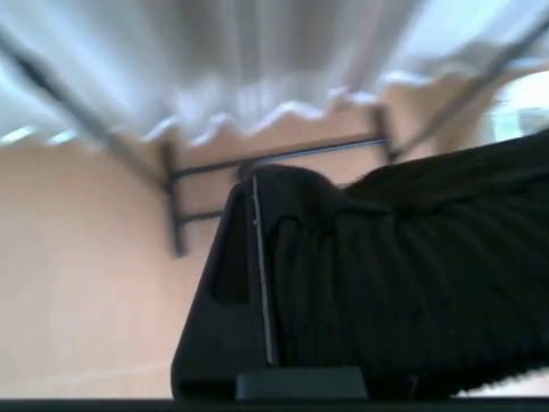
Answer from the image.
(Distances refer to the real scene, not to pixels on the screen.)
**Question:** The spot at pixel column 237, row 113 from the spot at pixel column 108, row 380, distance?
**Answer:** 95.4 cm.

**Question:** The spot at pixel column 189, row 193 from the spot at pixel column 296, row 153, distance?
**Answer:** 39.6 cm.

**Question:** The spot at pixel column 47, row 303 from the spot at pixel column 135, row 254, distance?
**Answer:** 33.7 cm.

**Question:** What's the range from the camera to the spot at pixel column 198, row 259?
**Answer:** 122.9 cm.

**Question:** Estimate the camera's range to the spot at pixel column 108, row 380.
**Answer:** 114.5 cm.

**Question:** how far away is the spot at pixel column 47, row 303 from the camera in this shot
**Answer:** 118.6 cm.

